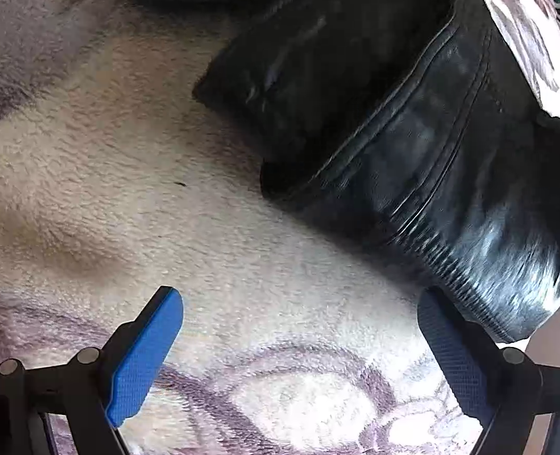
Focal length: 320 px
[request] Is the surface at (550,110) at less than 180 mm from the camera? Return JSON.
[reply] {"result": false}
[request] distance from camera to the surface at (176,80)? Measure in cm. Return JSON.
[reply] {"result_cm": 11.3}
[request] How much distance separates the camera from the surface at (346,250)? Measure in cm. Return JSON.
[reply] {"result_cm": 16.7}
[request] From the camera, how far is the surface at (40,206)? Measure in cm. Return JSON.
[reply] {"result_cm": 9.5}
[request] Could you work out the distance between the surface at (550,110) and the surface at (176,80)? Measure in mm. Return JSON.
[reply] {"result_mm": 510}
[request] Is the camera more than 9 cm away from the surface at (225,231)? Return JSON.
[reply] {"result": true}
